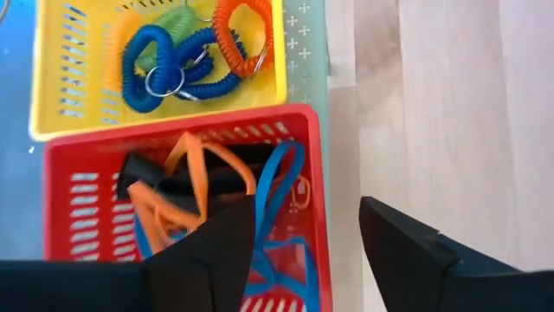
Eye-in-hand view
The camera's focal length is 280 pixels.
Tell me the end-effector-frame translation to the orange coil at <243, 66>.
Left: 3.2 centimetres, then up: 5.0 centimetres, then forward: 7.7 centimetres.
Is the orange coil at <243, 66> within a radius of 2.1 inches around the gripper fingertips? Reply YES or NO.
NO.
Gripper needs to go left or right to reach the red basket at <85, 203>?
Left.
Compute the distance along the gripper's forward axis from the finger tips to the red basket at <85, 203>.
Approx. 5.0 centimetres.
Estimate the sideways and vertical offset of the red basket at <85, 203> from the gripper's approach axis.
Left: 12.7 centimetres, then down: 2.6 centimetres.
